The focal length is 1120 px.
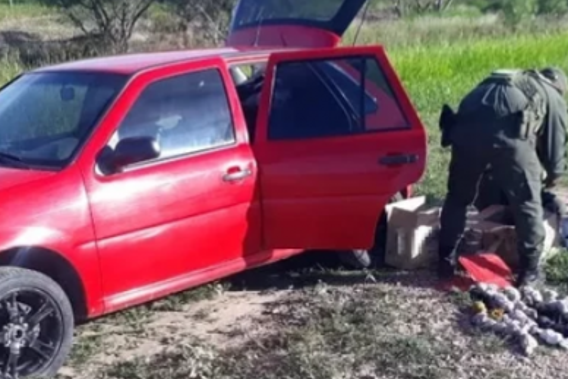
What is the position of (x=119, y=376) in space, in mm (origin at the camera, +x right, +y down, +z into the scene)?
(-836, 953, 5732)

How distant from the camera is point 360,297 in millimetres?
6856

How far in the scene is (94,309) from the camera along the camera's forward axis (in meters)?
5.92

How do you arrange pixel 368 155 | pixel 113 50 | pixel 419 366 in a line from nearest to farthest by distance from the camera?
pixel 419 366 < pixel 368 155 < pixel 113 50

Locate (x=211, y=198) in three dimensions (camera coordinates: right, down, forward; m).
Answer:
(-0.41, 0.05, 6.38)

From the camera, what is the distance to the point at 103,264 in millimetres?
5882

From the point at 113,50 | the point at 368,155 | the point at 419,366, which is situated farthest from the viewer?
the point at 113,50

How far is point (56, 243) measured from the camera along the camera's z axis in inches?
222

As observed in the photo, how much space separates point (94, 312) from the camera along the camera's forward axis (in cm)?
593

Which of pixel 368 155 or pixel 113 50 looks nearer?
pixel 368 155

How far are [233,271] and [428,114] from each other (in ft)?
28.4

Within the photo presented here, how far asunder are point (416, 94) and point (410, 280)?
948cm

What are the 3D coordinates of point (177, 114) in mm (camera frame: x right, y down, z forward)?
(-608, -429, 6453)

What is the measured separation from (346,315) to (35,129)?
2064 millimetres

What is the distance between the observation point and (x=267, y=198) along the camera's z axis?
6.67 metres

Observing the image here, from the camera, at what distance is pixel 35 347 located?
5599mm

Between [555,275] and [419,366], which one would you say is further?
[555,275]

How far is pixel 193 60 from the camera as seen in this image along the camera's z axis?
262 inches

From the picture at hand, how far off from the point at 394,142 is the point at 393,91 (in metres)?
0.38

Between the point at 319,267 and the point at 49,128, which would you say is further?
the point at 319,267

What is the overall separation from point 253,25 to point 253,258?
7.69 feet

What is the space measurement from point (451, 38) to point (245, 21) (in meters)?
17.2

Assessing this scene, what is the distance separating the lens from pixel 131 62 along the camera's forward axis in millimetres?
6726
